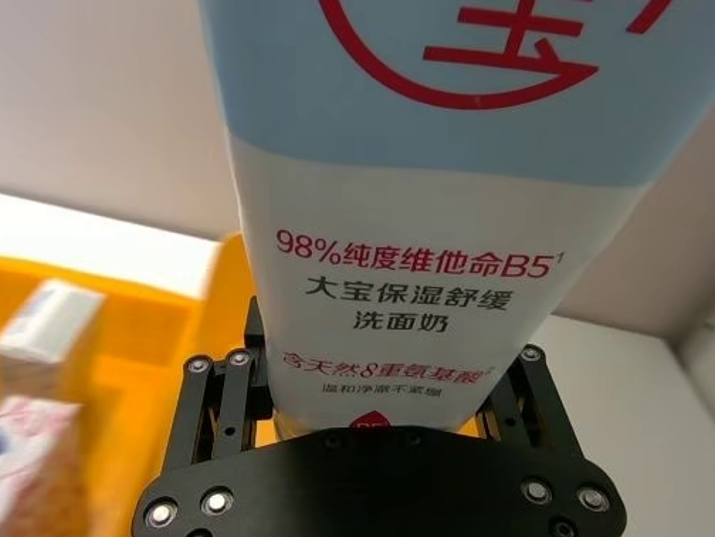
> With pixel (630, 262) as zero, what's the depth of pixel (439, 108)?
about -45.6 cm
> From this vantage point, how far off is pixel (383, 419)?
about 12.5 cm
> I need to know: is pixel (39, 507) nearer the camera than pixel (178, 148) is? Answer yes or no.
yes
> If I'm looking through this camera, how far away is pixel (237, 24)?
about 6.0 cm
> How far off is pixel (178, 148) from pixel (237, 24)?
about 45.9 cm
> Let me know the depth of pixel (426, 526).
about 10.1 cm
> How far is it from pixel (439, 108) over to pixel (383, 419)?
about 8.0 cm
